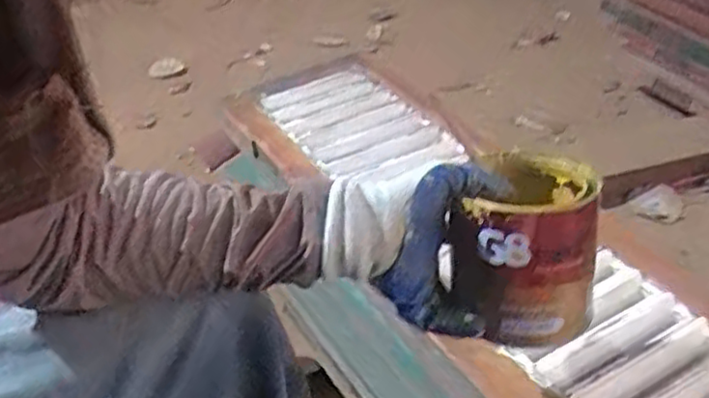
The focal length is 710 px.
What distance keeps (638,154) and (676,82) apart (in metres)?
0.181

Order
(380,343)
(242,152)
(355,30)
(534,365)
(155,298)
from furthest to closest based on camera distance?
(355,30), (242,152), (380,343), (534,365), (155,298)

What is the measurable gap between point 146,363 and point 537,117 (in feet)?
3.898

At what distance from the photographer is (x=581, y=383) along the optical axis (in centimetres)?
64.4

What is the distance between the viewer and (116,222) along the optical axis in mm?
456

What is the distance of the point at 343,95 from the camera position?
103.7cm

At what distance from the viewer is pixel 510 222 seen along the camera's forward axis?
49.4 cm

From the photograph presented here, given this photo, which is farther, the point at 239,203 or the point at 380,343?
the point at 380,343

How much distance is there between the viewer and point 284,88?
3.476 feet

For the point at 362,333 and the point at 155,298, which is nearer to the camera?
the point at 155,298

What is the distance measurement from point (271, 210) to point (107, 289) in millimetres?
117

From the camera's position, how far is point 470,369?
2.186 feet

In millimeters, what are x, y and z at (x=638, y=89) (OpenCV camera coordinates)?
(627, -242, 1573)

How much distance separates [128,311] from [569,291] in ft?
1.015

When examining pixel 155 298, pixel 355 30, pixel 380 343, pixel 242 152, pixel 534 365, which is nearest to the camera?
pixel 155 298

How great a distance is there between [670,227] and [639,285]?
65.9 cm

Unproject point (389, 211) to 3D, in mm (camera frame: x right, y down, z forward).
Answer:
(24, 8, 489)

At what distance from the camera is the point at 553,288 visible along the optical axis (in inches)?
20.31

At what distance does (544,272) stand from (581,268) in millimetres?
32

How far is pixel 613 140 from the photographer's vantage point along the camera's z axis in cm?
165.9

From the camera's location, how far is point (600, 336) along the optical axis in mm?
676

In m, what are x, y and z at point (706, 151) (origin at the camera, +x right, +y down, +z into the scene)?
(0.712, -0.097, 1.443)

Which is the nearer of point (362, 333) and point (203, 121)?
point (362, 333)
